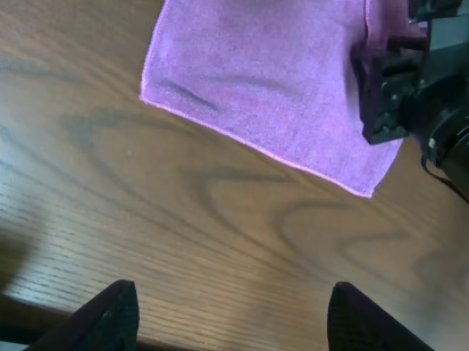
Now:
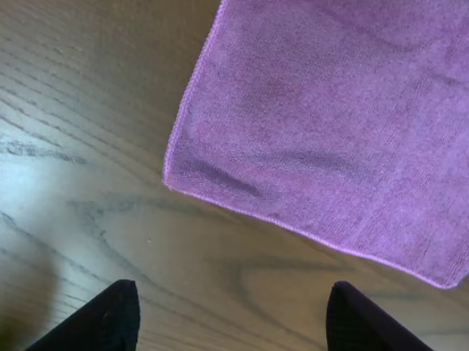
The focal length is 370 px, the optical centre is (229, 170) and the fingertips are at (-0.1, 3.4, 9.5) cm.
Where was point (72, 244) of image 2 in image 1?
[62, 156]
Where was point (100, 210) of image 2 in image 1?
[88, 124]
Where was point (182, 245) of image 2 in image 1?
[157, 156]
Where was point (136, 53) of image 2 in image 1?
out of view
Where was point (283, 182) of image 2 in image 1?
[235, 100]
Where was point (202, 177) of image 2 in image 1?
[173, 91]
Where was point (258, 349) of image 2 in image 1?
[222, 255]
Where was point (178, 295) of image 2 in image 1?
[155, 205]
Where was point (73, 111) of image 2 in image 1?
[63, 34]
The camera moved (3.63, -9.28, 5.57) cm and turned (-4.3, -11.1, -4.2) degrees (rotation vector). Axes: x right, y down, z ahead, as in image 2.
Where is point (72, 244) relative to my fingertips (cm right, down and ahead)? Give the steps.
Match in image 1: (62, 156)
Lens distortion: small
With the camera's turn undone = (62, 156) rotated by (4.3, 11.1, 4.2) degrees = (144, 121)
Disparity in y = 121 − 244 = -123 px
Pixels from centre = 121 − 170 = -49 px
Depth = (focal length × move down − pixels from centre × move ahead) ÷ disparity = (370 × (-9.28) − (-49) × 5.57) ÷ (-123) = (-3433.6 − (-272.93)) ÷ (-123) = -3160.67 ÷ (-123) = 25.7 cm
Right of the camera = (x − centre x) × depth ÷ focal length = (72 − 229) × 25.7 ÷ 370 = -10.9 cm
Down from the camera = (y − centre y) × depth ÷ focal length = (244 − 170) × 25.7 ÷ 370 = 5.1 cm
Offset = (right, down, depth) − fingertips = (-10.9, 5.1, 25.7) − (-0.1, 3.4, 9.5) = (-10.8, 1.7, 16.2) cm
Would the fingertips close on that exact spot? no
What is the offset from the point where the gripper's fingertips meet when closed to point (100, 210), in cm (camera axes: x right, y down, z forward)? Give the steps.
Match in image 1: (88, 124)
Lens distortion: small
With the camera's turn undone = (88, 124) rotated by (4.3, 11.1, 4.2) degrees = (169, 91)
Disparity in y = 91 − 210 = -119 px
Pixels from centre = 91 − 170 = -79 px
Depth = (focal length × move down − pixels from centre × move ahead) ÷ disparity = (370 × (-9.28) − (-79) × 5.57) ÷ (-119) = (-3433.6 − (-440.03)) ÷ (-119) = -2993.57 ÷ (-119) = 25.2 cm
Right of the camera = (x − centre x) × depth ÷ focal length = (100 − 229) × 25.2 ÷ 370 = -8.8 cm
Down from the camera = (y − centre y) × depth ÷ focal length = (210 − 170) × 25.2 ÷ 370 = 2.7 cm
Offset = (right, down, depth) − fingertips = (-8.8, 2.7, 25.2) − (-0.1, 3.4, 9.5) = (-8.7, -0.7, 15.7) cm
Would the fingertips close on that exact spot? no
